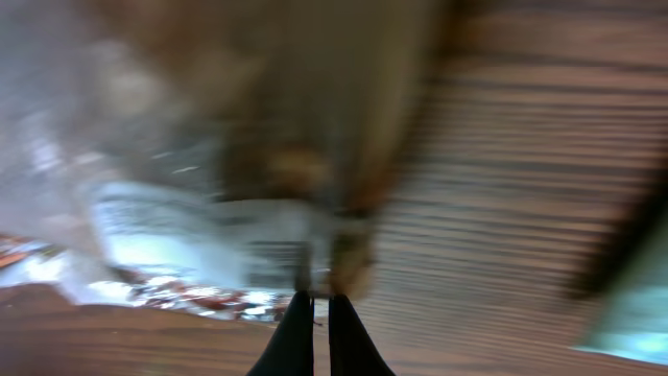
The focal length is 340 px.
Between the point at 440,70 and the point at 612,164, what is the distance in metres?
0.05

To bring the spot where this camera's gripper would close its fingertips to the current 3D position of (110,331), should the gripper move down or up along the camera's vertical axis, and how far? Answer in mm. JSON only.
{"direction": "down", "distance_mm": 42}

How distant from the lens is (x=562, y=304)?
107 millimetres

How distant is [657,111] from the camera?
70mm

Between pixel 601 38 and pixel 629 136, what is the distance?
2.4cm

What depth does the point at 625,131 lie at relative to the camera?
7.4 centimetres

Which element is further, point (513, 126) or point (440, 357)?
point (440, 357)

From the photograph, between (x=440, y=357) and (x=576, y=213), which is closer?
(x=576, y=213)

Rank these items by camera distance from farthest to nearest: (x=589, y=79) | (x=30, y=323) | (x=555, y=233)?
(x=30, y=323), (x=555, y=233), (x=589, y=79)

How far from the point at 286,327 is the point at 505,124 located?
0.07 meters

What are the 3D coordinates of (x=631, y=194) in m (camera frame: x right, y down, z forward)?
(0.073, 0.002, 0.082)

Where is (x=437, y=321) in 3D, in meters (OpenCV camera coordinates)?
(0.039, 0.049, 0.123)

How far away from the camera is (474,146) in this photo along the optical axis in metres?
0.08

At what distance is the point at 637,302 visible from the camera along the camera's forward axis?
0.258 ft

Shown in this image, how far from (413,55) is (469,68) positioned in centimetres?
1.2

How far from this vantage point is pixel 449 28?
68 millimetres

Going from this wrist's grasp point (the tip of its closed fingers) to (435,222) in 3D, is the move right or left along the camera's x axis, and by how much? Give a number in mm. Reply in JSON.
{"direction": "right", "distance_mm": 30}

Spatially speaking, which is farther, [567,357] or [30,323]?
[30,323]

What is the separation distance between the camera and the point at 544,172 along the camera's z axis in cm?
8.3

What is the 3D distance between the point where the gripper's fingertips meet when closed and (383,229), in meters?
0.03

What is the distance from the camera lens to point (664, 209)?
0.08 meters

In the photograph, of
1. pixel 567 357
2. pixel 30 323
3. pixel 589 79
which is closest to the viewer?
pixel 589 79

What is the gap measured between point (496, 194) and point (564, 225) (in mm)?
21

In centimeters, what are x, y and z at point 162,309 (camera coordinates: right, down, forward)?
(-7.8, 5.7, 15.5)

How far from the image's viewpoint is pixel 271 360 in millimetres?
60

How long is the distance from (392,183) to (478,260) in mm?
38

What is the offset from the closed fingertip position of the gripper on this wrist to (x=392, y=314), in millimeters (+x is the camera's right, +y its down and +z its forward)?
(23, 13, 31)
